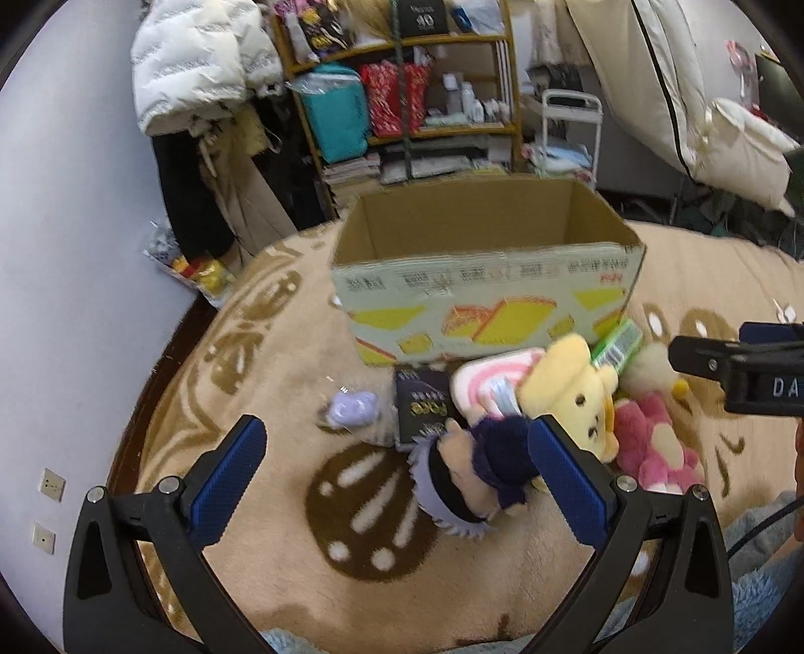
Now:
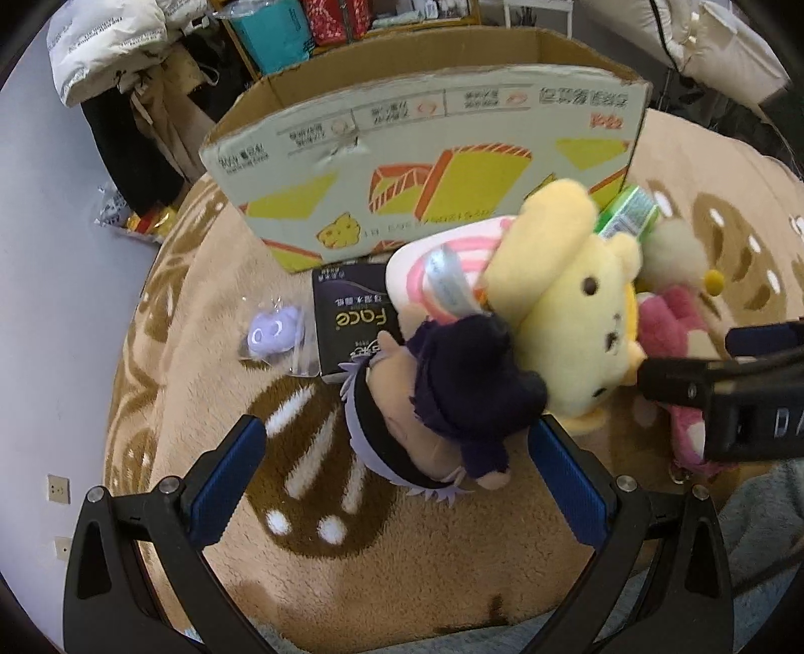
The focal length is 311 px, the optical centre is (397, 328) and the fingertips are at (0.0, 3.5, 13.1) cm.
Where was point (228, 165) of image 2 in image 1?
[351, 284]
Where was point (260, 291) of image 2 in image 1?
[339, 373]
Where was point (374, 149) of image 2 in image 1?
[456, 295]
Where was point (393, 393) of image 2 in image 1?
[459, 457]
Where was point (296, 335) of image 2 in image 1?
[375, 414]
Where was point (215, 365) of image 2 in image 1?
[293, 425]
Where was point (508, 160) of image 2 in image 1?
[540, 307]
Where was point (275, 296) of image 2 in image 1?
[354, 380]
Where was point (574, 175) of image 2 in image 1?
[583, 314]
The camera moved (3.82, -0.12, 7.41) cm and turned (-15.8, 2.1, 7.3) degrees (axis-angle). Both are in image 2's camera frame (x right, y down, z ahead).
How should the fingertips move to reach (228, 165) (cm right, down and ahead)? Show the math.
Match in image 1: (351, 284)
Lens distortion: too large to triangulate
Estimated depth ≈ 12.3 cm
Right of the camera ≈ -8.5 cm
Down from the camera ≈ -8.1 cm
Offset = (right, down, depth) - fingertips = (-8.5, -8.1, 12.3) - (0.0, 3.5, 13.1) = (-8.5, -11.6, -0.8) cm
If I closed now, would that point be between the fingertips? no
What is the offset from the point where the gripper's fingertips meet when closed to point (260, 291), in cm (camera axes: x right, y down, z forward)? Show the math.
Match in image 1: (339, 373)
Lens distortion: too large to triangulate
Estimated depth ≈ 21.6 cm
Right of the camera ≈ -10.3 cm
Down from the camera ≈ -2.8 cm
Offset = (right, down, depth) - fingertips = (-10.3, -2.8, 21.6) - (0.0, 3.5, 13.1) = (-10.3, -6.3, 8.5) cm
If I closed now, would that point be between the fingertips? no
